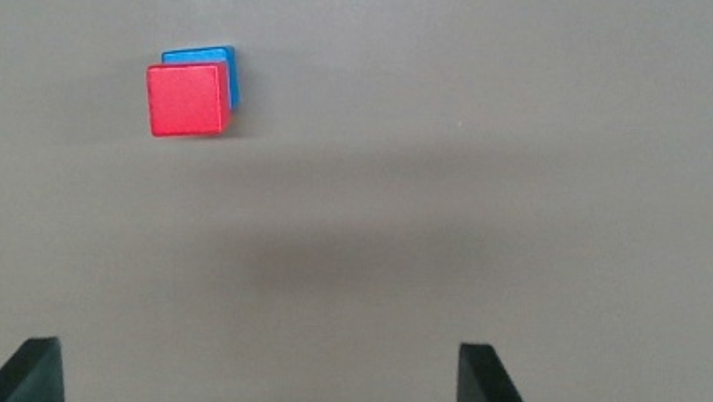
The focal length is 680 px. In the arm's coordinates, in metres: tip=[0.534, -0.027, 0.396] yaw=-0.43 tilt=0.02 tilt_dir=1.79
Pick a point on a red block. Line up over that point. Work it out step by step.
Red block: at (188, 93)
Spot straight below the gripper: (299, 137)
Gap right in the image ≈ -0.073 m
Gap up in the image ≈ 0.045 m
Image right, in the arm's axes = (cos(yaw), sin(yaw)) = (cos(-0.43), sin(-0.43)) = (0.909, -0.417)
Image up, in the arm's axes = (-sin(yaw), cos(yaw)) = (0.417, 0.909)
Move = gap right × image right + gap up × image up = -0.073 × (0.909, -0.417) + 0.045 × (0.417, 0.909) = (-0.048, 0.071) m
New position = tip + move = (0.534, -0.027) + (-0.048, 0.071) = (0.486, 0.044) m
Length of the move = √((-0.048)² + 0.071²) = 0.086 m
Lined up before the move (within 0.02 m)? 0.086 ≥ 0.02, so no
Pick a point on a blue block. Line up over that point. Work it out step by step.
Blue block: at (214, 53)
Spot straight below the gripper: (299, 137)
Gap right in the image ≈ -0.062 m
Gap up in the image ≈ 0.071 m
Image right, in the arm's axes = (cos(yaw), sin(yaw)) = (cos(-0.43), sin(-0.43)) = (0.909, -0.417)
Image up, in the arm's axes = (-sin(yaw), cos(yaw)) = (0.417, 0.909)
Move = gap right × image right + gap up × image up = -0.062 × (0.909, -0.417) + 0.071 × (0.417, 0.909) = (-0.027, 0.090) m
New position = tip + move = (0.534, -0.027) + (-0.027, 0.090) = (0.507, 0.063) m
Length of the move = √((-0.027)² + 0.090²) = 0.094 m
Lined up before the move (within 0.02 m)? 0.094 ≥ 0.02, so no
